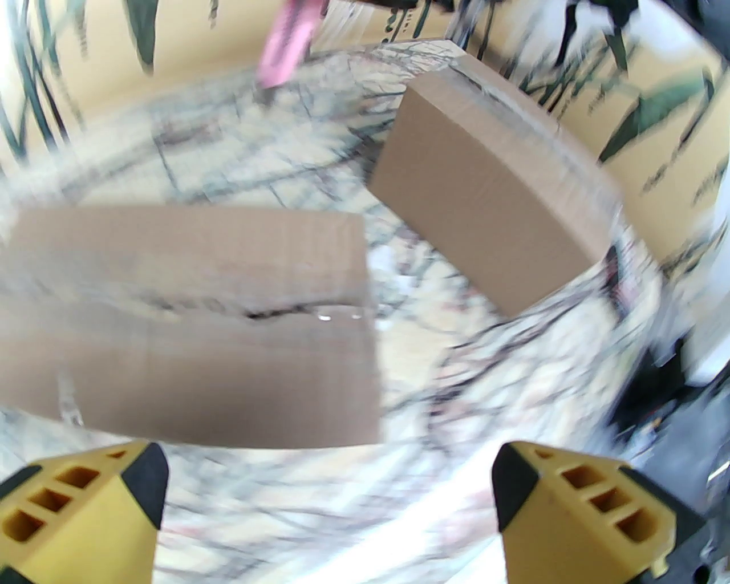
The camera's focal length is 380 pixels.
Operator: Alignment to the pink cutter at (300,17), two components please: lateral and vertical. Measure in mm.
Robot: 6 millimeters left; 139 millimeters up.
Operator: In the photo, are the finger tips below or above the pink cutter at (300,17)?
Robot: Below.
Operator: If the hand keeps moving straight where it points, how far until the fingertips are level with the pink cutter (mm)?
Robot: 179 millimeters.
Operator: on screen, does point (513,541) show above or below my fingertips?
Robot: Below.
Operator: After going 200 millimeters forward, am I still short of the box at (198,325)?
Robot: No.
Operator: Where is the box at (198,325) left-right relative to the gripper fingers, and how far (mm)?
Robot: 55 millimeters left.
